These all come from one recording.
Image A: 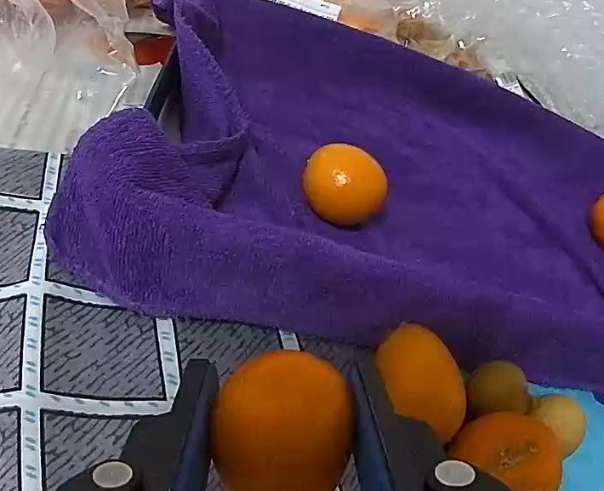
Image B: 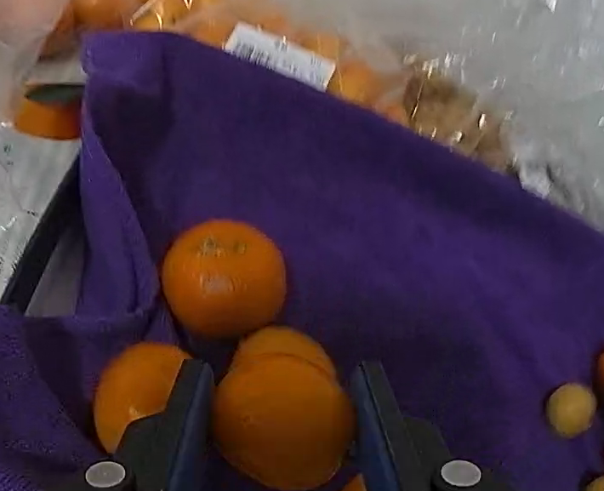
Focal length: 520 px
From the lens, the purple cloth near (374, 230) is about 0.247 m away.
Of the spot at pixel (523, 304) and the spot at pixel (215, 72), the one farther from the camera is the spot at pixel (523, 304).
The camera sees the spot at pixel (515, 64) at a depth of 0.318 m.
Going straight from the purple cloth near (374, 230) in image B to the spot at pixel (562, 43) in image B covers 0.218 m.
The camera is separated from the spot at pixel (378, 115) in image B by 0.252 m.
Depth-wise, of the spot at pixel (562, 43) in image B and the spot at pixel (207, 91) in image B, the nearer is the spot at pixel (207, 91) in image B.
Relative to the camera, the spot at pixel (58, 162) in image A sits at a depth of 0.189 m.
